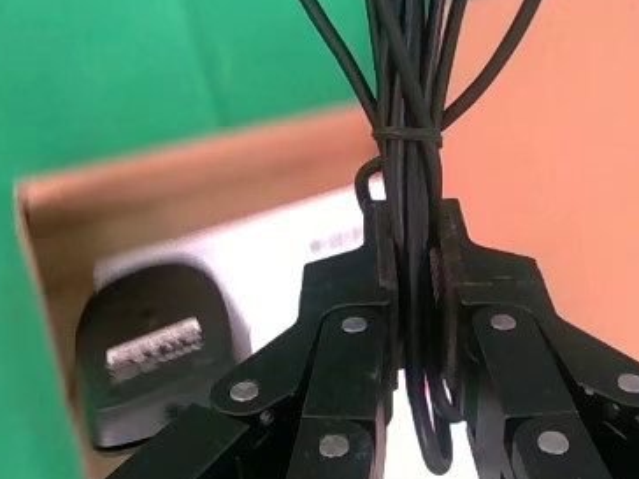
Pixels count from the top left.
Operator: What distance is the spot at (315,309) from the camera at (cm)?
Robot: 12.3 centimeters
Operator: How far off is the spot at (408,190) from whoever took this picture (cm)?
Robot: 14.2 centimeters
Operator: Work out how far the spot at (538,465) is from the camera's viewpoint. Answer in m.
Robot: 0.085 meters
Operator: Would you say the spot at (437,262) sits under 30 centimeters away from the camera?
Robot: Yes
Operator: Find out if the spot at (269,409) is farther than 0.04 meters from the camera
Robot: Yes
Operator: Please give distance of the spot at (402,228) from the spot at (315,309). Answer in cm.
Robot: 2.8 centimeters
